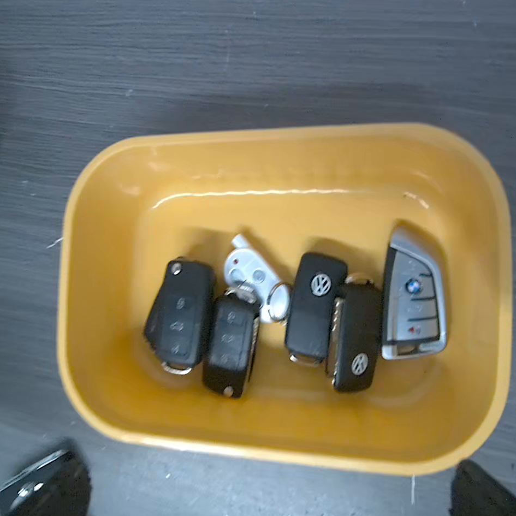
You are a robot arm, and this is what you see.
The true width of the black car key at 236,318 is 3.1 cm.
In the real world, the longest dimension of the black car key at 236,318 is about 7.0 cm.
